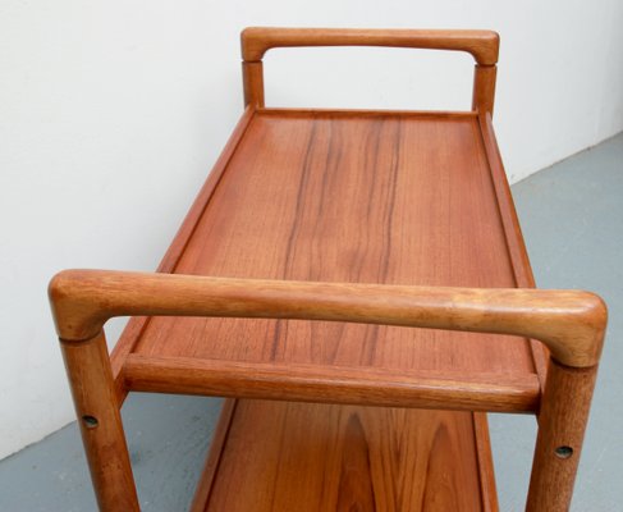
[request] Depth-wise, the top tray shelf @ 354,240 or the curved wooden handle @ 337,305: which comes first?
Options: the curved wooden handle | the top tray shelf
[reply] the curved wooden handle
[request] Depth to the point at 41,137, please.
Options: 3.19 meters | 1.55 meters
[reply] 1.55 meters
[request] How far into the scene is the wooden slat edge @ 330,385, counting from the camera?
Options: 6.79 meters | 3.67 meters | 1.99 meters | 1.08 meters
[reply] 1.08 meters
